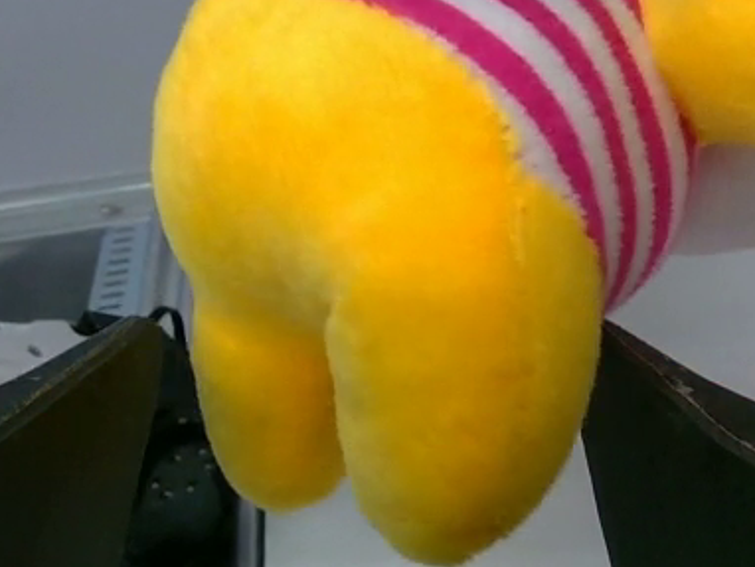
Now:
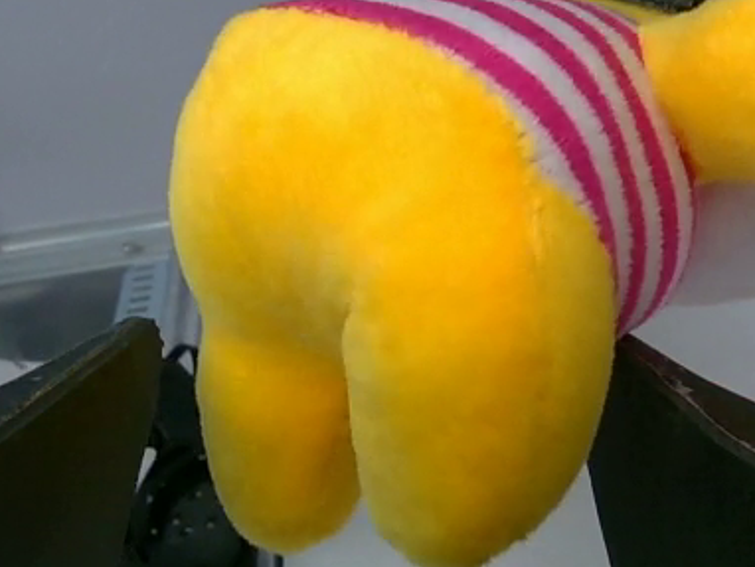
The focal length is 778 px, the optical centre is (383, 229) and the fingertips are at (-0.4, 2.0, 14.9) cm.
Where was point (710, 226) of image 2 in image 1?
[708, 188]
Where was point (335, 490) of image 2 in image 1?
[327, 458]
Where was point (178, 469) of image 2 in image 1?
[158, 432]
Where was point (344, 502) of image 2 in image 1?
[335, 470]
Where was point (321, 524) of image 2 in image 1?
[314, 488]
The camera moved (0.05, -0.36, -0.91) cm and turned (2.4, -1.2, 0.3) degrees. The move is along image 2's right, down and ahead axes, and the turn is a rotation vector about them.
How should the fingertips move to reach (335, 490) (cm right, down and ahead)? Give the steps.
Match in image 1: (327, 458)
Lens distortion: small
With the camera's turn undone = (327, 458) rotated by (-2.4, 1.2, -0.3) degrees = (344, 494)
Shift in x = 344 − 335 = 9 px, too small to triangulate
Depth by eye ≈ 13.0 cm
Right of the camera = (x − centre x) × depth / focal length = (335 − 383) × 13.0 / 778 = -0.8 cm
Down from the camera = (y − centre y) × depth / focal length = (490 − 229) × 13.0 / 778 = 4.4 cm
Offset = (right, down, depth) − fingertips = (-0.8, 4.4, 13.0) − (-0.4, 2.0, 14.9) = (-0.4, 2.4, -1.9) cm
Between the fingers? maybe
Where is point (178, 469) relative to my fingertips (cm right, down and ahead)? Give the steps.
Match in image 1: (158, 432)
Lens distortion: small
With the camera's turn undone = (158, 432) rotated by (-2.4, 1.2, -0.3) degrees = (174, 467)
Shift in x = 174 − 178 = -4 px, too small to triangulate
Depth by eye ≈ 34.8 cm
Right of the camera = (x − centre x) × depth / focal length = (178 − 383) × 34.8 / 778 = -9.2 cm
Down from the camera = (y − centre y) × depth / focal length = (469 − 229) × 34.8 / 778 = 10.7 cm
Offset = (right, down, depth) − fingertips = (-9.2, 10.7, 34.8) − (-0.4, 2.0, 14.9) = (-8.8, 8.7, 19.9) cm
Between the fingers? no
